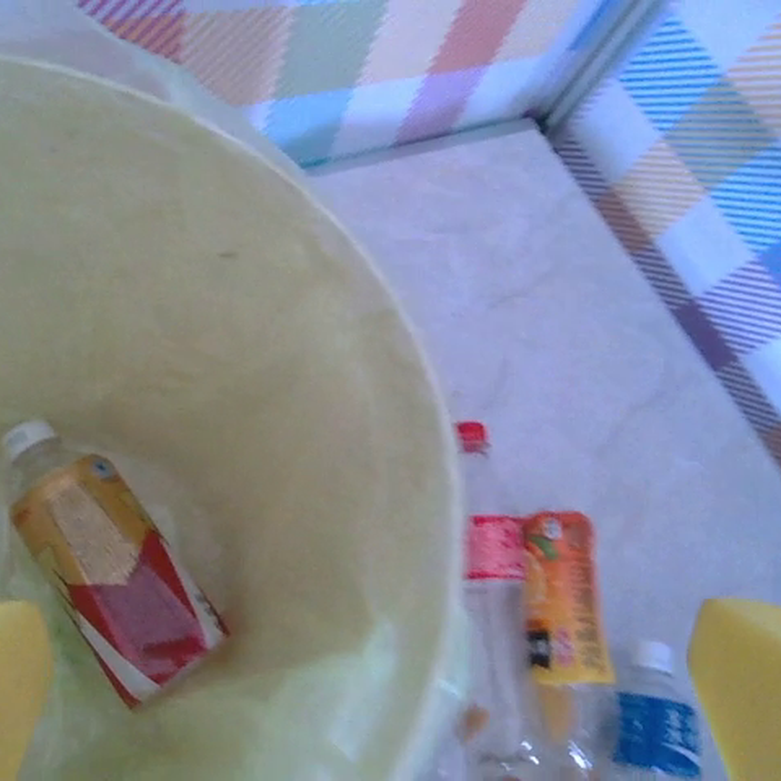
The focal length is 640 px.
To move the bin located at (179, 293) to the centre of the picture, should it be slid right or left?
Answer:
Right.
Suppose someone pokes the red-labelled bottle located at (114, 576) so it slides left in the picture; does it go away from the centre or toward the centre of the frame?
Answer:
Away from the centre.
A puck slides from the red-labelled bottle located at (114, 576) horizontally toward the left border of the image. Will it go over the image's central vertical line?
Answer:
No.
